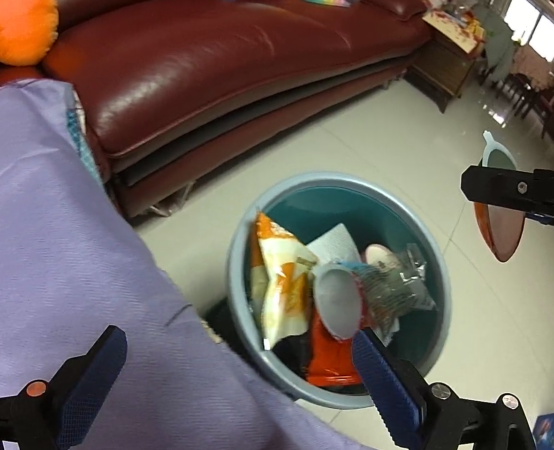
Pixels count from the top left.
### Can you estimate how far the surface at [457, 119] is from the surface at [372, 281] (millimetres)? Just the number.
1825

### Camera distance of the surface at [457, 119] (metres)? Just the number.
1.519

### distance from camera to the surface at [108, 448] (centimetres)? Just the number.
9.2

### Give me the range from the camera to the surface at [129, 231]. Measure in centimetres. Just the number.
20.0

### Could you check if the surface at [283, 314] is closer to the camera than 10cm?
no

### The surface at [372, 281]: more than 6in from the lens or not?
yes

